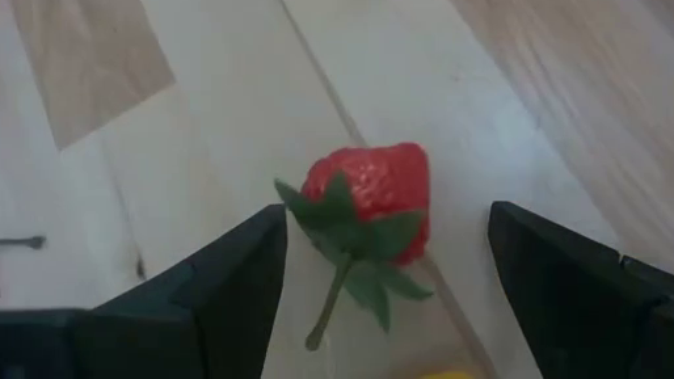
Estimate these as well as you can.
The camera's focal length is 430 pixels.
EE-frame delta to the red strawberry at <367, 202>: Left by 0.3 in / up by 0.4 in / back by 0.3 in.
